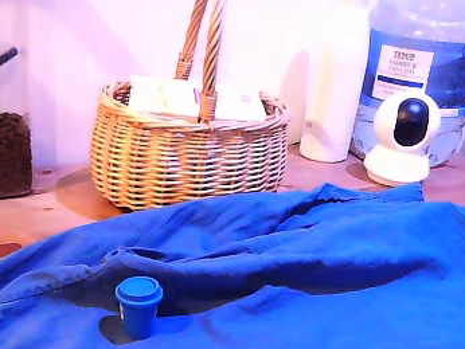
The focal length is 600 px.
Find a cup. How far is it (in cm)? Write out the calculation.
Pixel: (137, 293)
Edges: (139, 277), (139, 338)
Size in the image = 338 - 277 = 61 px
True size ≈ 4.8 cm
Distance from the camera = focal length · true size / size in the image = 600 · 4.8 / 61 = 47.2 cm
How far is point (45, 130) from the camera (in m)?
0.766
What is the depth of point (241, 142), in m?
0.612
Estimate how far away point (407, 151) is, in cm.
78.1
